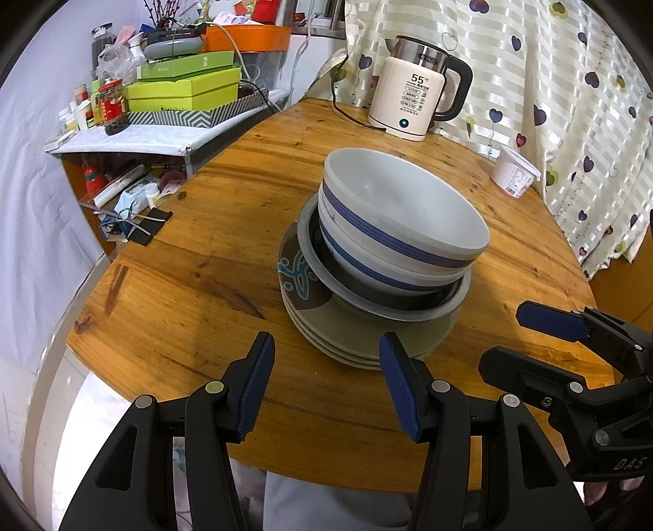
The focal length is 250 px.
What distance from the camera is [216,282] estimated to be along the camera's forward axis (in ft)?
0.638

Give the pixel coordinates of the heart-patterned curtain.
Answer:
(571,102)

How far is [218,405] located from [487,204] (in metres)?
0.475

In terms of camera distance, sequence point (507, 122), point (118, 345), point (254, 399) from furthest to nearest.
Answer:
point (507, 122) > point (118, 345) > point (254, 399)

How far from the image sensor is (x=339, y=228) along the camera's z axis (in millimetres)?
125

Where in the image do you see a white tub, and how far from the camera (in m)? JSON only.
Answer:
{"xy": [514, 172], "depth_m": 0.392}

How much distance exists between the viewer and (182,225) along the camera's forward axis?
22.6 cm

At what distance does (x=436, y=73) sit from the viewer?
35.6cm

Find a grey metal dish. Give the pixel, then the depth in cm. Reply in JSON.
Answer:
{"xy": [408, 314], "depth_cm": 13.1}

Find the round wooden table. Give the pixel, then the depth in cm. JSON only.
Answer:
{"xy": [212, 261], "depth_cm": 20.6}

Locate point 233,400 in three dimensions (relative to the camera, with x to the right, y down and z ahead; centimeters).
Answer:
(-3.0, 4.1, 7.1)

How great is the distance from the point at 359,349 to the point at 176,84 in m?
0.533

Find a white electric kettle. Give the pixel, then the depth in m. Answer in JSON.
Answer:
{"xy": [416, 97], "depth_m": 0.399}

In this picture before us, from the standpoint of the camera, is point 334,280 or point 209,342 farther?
point 209,342

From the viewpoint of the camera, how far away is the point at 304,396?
0.154m

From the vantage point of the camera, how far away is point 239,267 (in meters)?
0.207

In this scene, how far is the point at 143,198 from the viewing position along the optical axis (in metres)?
0.557

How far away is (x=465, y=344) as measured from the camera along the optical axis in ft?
0.642

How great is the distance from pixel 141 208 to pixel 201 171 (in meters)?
0.467

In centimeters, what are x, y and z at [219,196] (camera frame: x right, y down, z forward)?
(-12.0, -8.9, 25.9)

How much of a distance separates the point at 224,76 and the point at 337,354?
547 millimetres

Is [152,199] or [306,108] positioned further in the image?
[152,199]
